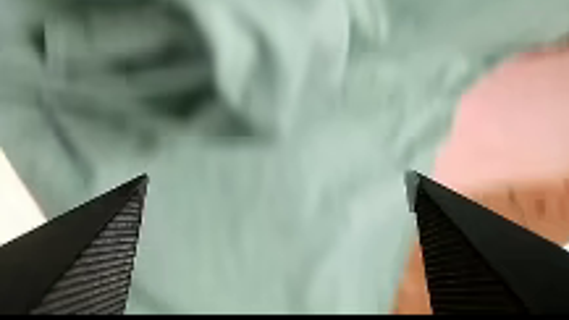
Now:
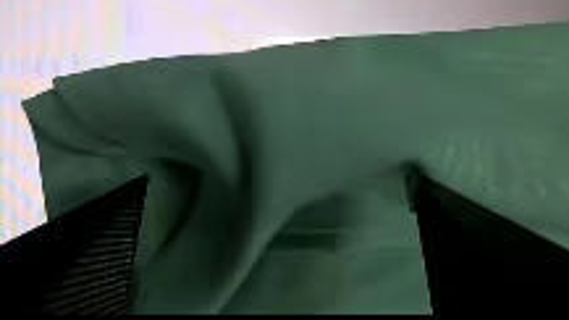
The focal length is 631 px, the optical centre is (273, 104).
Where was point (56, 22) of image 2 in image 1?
out of view
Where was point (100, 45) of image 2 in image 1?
out of view
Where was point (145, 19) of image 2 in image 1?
out of view
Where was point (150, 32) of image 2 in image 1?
out of view
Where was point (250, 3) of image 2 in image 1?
out of view
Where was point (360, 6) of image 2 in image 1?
out of view
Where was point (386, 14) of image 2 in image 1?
out of view
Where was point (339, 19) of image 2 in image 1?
out of view
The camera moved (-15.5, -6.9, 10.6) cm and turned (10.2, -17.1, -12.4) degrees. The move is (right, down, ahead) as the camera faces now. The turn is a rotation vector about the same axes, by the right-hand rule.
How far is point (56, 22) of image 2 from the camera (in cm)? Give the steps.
In image 1: out of view, so can't triangulate
Estimated depth ≈ 19.4 cm
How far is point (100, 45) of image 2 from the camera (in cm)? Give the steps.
In image 1: out of view, so can't triangulate
Estimated depth ≈ 19.6 cm
